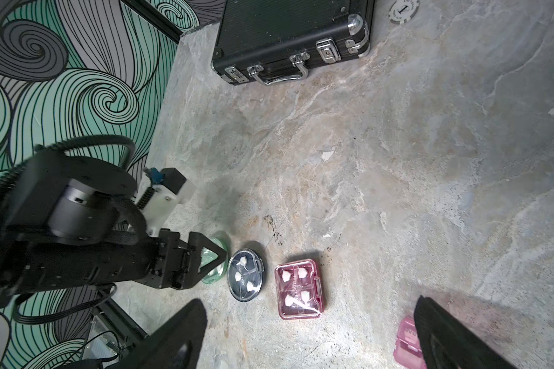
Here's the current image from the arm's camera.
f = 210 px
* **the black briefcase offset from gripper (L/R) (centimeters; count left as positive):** 4
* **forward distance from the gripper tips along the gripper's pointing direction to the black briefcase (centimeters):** 34
